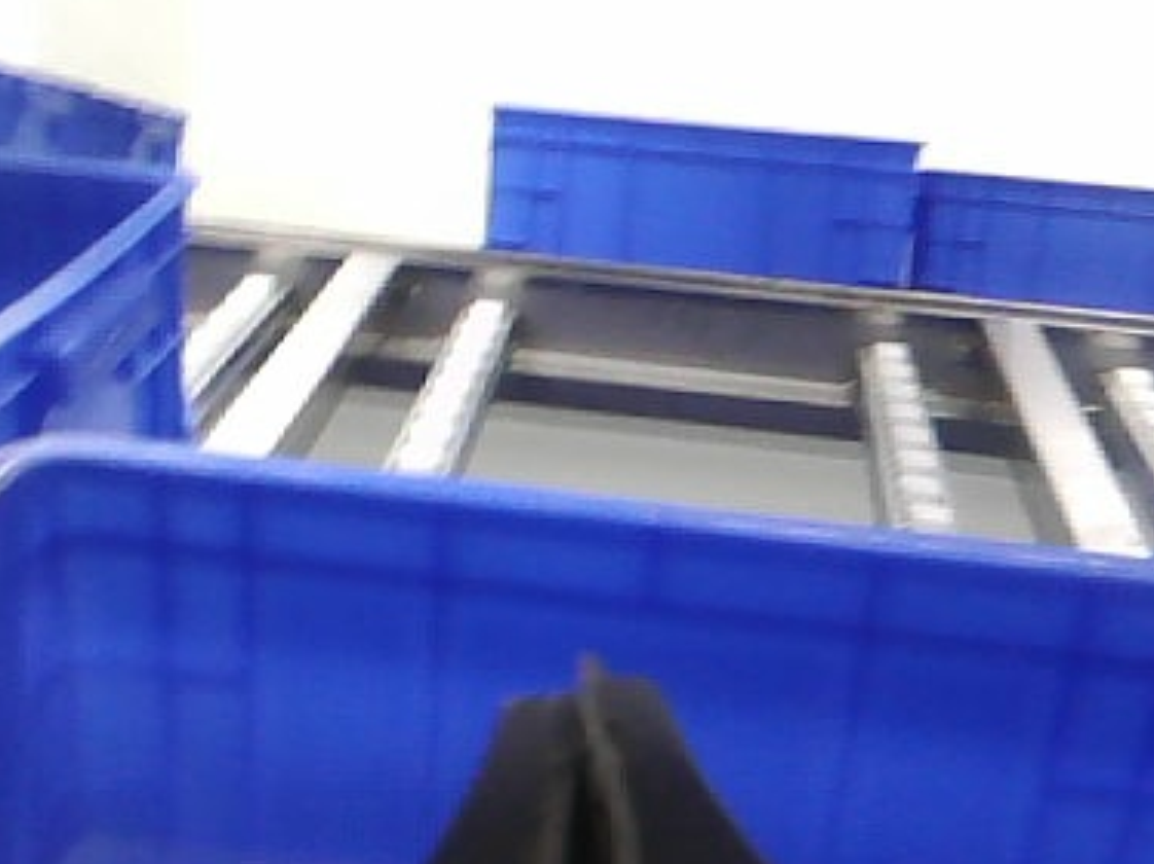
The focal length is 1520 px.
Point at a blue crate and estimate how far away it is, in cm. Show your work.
Pixel: (769, 205)
Edge pixels: (495, 179), (913, 216)
Apparent span = √((913 − 495)² + (216 − 179)²) = 420 px
True span ≈ 41.8 cm
Depth = focal length × true span / apparent span = 1520 × 41.8 / 420 = 151.3 cm
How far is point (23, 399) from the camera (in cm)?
61.3
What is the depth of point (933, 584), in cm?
47.6
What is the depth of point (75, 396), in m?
0.66
